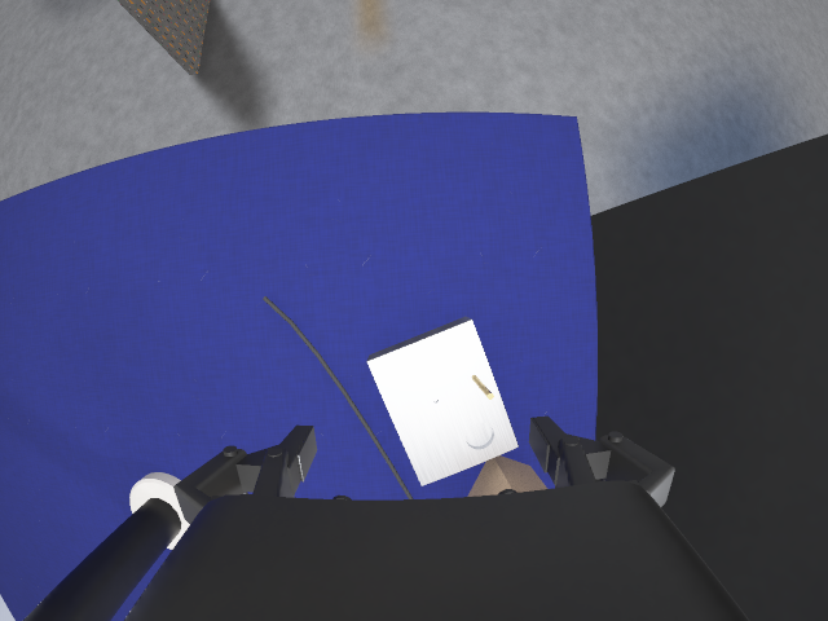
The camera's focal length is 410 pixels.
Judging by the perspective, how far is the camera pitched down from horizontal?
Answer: ~86 degrees
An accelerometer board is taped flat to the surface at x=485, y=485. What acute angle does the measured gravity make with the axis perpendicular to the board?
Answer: ~90 degrees
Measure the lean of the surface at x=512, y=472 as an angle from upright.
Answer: ~0 degrees
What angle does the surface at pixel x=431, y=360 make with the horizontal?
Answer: ~0 degrees
